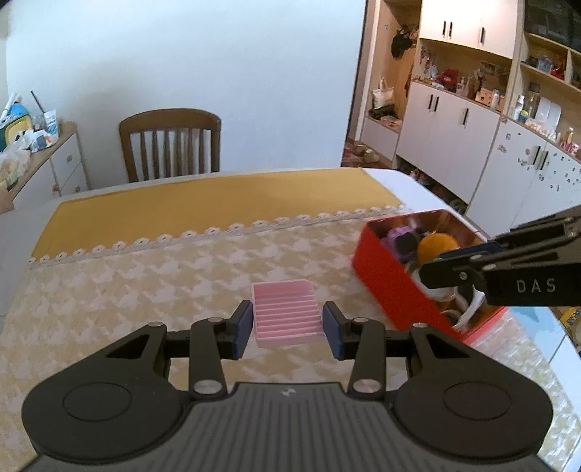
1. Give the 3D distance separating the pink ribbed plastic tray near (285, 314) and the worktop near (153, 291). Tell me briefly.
Straight line: 20.4cm.
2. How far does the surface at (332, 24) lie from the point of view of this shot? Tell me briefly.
Roughly 92.2cm from the viewpoint.
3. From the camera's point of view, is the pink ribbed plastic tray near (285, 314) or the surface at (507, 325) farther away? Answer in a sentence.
The surface at (507, 325) lies farther out.
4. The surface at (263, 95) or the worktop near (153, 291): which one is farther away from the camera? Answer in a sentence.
The surface at (263, 95) sits farther back.
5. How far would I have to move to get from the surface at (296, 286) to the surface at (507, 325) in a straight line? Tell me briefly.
Roughly 33.2cm in a straight line.
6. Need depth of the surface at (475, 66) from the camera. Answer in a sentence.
The camera is 158.9cm from the surface at (475, 66).
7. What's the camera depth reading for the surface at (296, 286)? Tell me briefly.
Estimated at 16.8cm.
